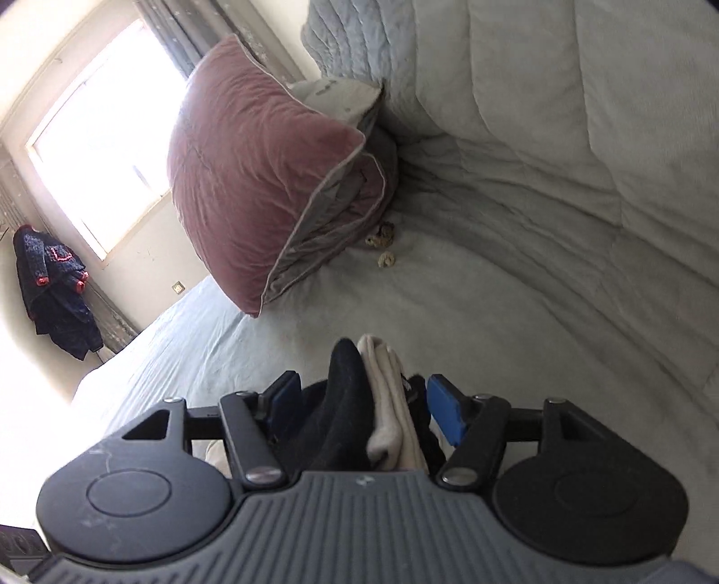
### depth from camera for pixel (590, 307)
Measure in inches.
about 10 inches

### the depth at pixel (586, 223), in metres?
about 0.26 metres

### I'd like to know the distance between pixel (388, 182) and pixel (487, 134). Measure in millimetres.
about 374 millimetres

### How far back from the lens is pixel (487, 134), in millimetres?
about 315 millimetres

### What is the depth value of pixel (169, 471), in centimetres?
about 5 centimetres

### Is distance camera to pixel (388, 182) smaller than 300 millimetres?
no

